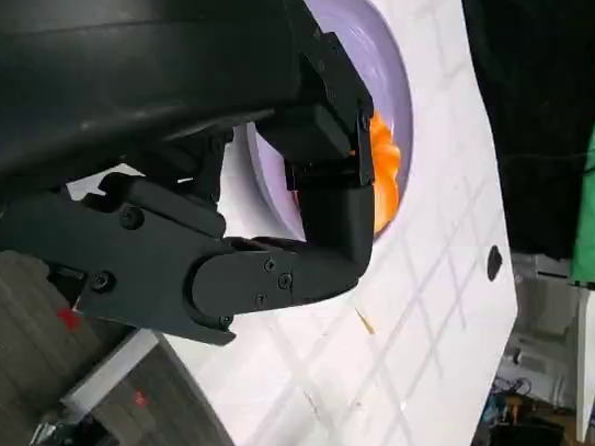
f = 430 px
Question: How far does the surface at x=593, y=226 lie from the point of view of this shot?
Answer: Roughly 94.0 centimetres.

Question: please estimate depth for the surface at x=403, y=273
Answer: Roughly 47.2 centimetres.

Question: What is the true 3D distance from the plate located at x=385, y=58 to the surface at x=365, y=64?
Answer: Roughly 2.2 centimetres.

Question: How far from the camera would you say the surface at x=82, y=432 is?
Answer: Roughly 88.8 centimetres.

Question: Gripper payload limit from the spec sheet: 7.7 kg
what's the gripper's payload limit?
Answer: 7.7 kg

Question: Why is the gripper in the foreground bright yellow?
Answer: It isn't yellow, the gripper is black.

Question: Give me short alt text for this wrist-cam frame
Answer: Black gripper over a purple dish on a white table

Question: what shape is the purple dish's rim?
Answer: Round, roughly circular

